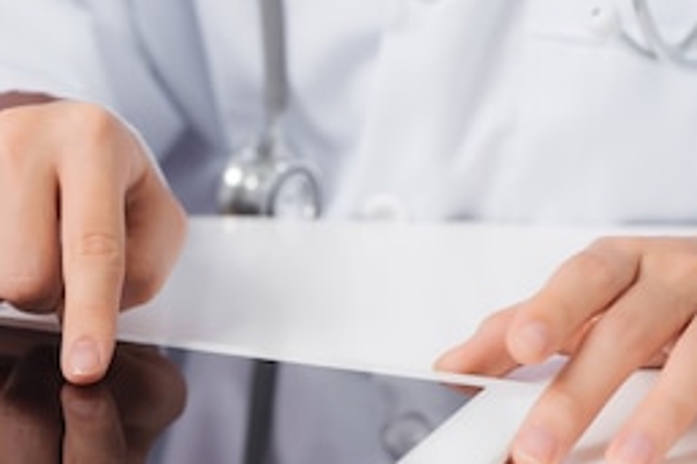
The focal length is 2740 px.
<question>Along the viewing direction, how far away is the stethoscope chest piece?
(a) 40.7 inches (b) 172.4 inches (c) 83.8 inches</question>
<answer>(a)</answer>
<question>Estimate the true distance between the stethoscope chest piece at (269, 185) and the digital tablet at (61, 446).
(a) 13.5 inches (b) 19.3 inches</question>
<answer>(a)</answer>
